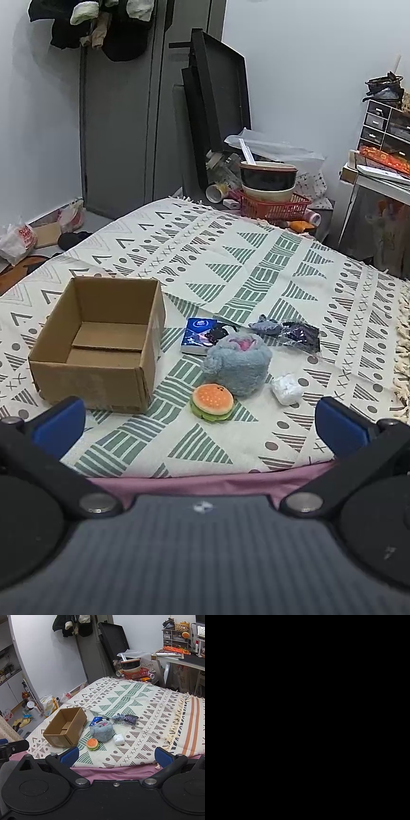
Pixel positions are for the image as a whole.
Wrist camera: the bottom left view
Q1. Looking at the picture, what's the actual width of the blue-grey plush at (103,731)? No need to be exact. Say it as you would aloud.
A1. Ten centimetres.

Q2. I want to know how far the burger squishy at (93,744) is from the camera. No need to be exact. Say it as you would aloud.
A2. Forty-seven centimetres.

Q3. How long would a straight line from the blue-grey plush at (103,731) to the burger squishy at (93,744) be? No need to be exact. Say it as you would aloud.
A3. Seven centimetres.

